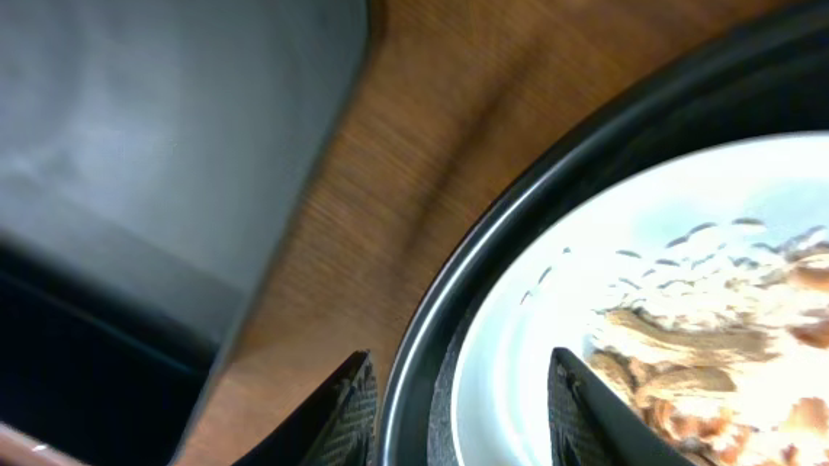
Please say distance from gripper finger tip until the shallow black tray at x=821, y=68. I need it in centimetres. around 11.5 cm
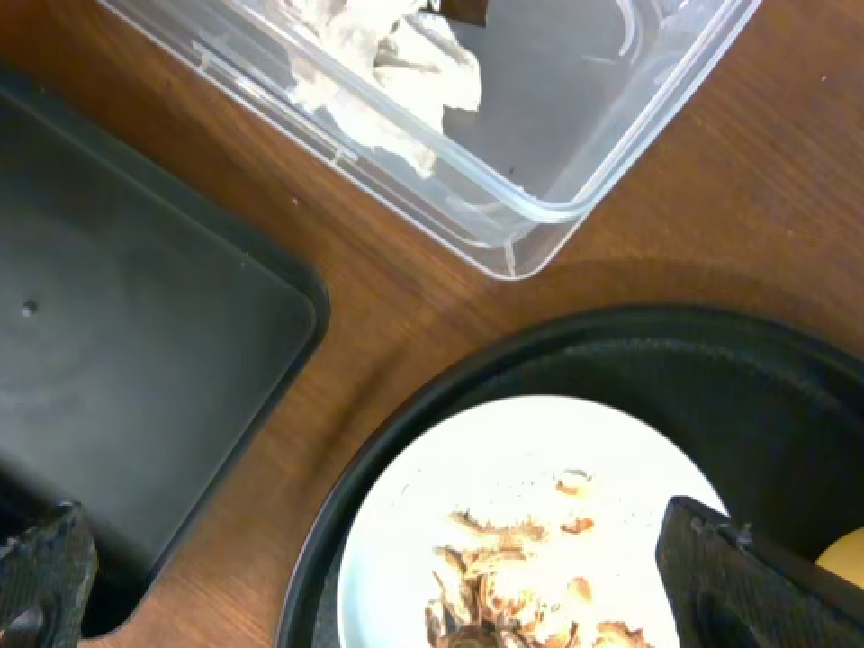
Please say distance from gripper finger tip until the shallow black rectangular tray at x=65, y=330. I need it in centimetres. around 25.5 cm
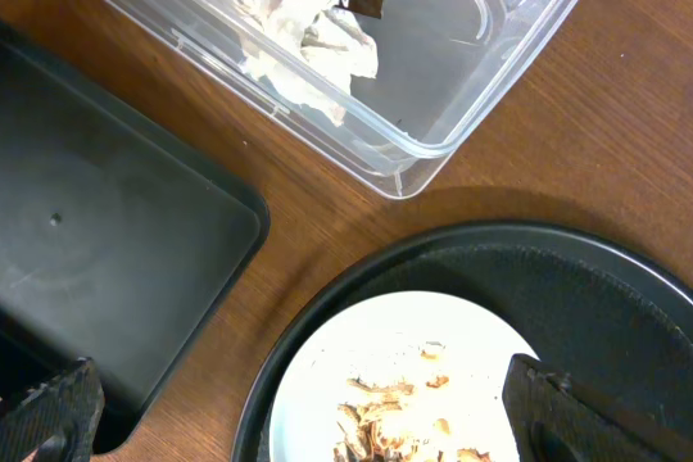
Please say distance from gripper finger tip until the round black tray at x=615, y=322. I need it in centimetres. around 29.1 cm
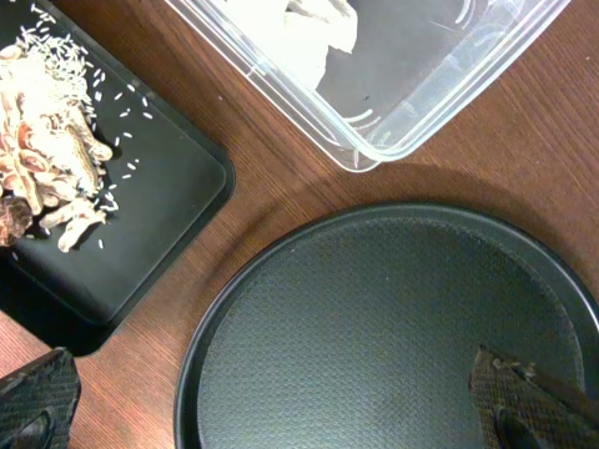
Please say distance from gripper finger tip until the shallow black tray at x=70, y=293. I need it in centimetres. around 28.1 cm
